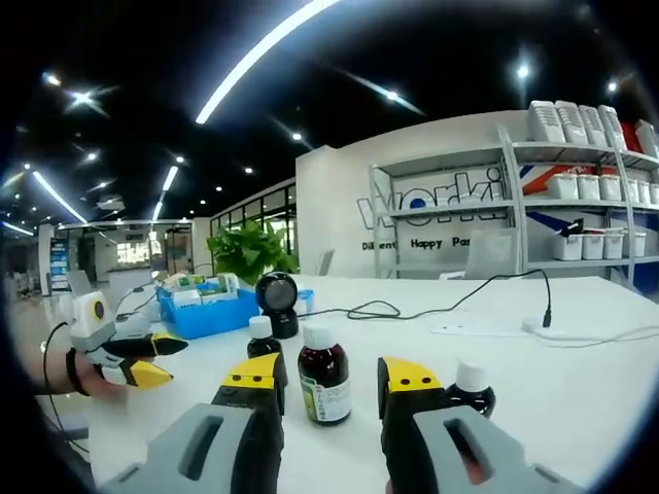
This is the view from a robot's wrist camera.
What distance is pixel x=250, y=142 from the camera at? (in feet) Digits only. 9.9
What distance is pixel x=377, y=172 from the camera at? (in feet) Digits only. 8.7
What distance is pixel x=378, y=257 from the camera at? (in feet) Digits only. 7.5
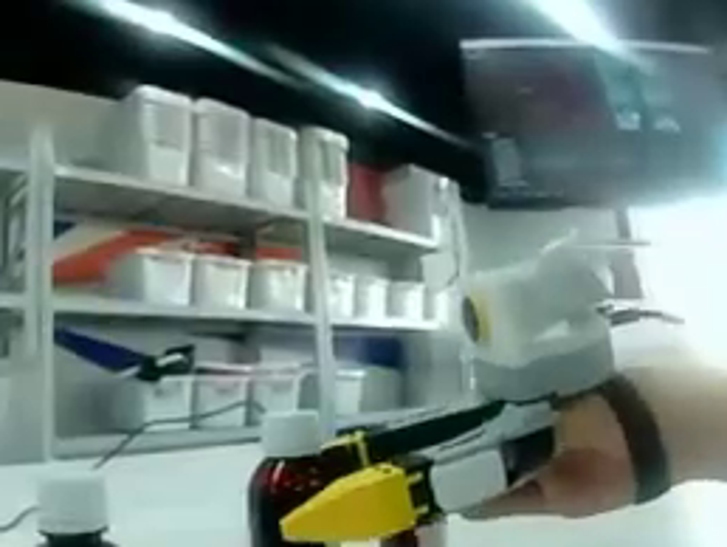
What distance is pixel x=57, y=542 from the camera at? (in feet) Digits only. 0.6
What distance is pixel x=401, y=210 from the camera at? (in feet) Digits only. 13.2
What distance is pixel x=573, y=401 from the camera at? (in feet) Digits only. 0.9
